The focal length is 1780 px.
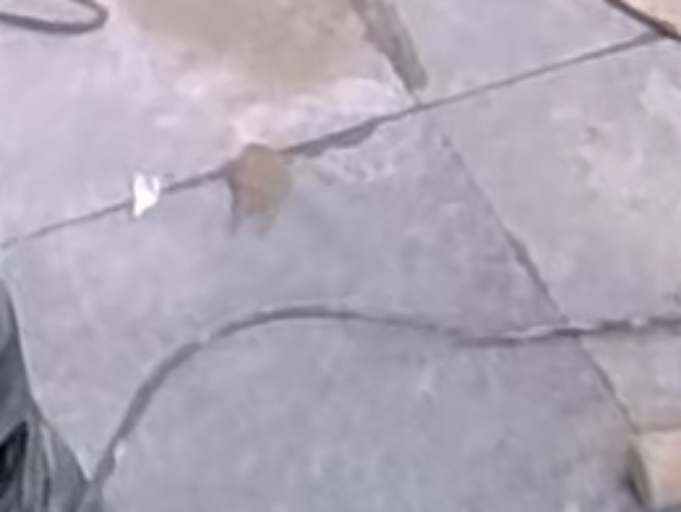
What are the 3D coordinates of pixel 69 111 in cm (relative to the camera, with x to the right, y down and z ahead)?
(-14.8, -7.9, 97.9)

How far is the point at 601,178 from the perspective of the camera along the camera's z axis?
37.50 inches

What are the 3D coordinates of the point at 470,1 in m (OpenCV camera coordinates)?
(0.078, -0.151, 1.051)

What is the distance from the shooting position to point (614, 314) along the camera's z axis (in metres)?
0.896

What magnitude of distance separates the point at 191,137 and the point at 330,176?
0.079 m

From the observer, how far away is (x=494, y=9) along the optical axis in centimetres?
105.3

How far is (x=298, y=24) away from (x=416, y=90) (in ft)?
0.265

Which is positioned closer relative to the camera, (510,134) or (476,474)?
(476,474)

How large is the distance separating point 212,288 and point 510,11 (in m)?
0.274

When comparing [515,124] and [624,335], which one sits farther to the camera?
[515,124]

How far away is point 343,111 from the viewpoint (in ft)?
3.213

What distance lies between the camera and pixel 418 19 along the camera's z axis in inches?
40.91

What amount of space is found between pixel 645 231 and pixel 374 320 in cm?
16.0

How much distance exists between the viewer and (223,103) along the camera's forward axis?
985 millimetres

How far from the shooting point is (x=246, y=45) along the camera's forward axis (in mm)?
1014

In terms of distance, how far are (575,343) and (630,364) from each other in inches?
1.16

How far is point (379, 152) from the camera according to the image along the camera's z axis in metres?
0.975

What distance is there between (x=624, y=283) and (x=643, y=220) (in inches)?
1.85

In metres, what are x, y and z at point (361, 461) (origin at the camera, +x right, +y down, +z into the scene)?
(0.010, 0.097, 0.844)

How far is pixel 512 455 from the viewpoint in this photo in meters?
0.843

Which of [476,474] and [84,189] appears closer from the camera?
[476,474]
